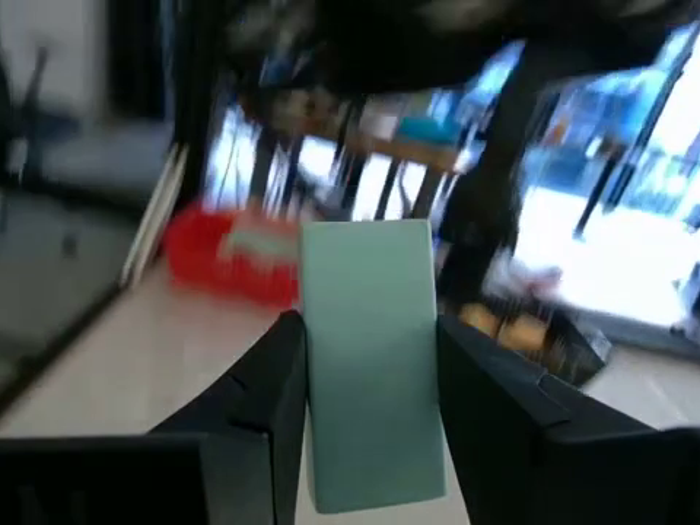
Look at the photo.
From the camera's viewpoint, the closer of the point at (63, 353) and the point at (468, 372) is the point at (468, 372).
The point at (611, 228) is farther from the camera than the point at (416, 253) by 4.11m.
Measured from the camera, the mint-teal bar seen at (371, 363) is 0.10m away.
